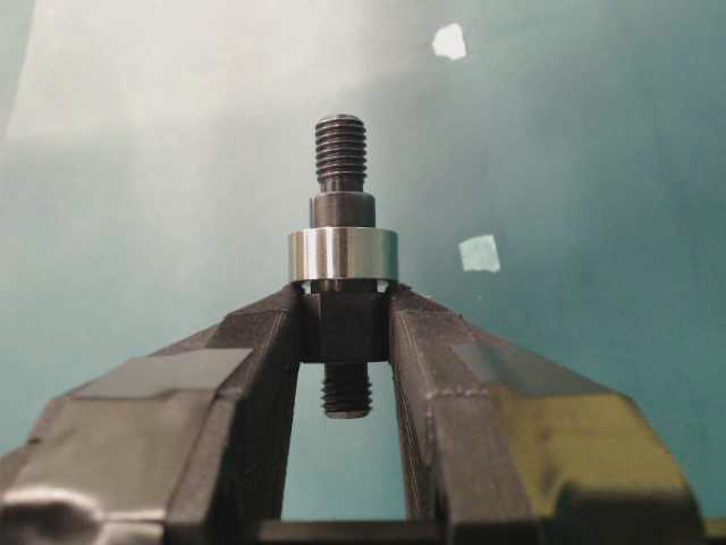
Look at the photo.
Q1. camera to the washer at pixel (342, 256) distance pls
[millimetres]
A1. 147 mm

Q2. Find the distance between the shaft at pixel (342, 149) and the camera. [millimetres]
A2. 154 mm

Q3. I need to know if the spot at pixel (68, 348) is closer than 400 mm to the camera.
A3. yes

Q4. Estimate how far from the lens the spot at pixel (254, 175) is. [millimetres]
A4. 247 mm

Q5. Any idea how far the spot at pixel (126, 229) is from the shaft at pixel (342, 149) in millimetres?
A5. 122 mm

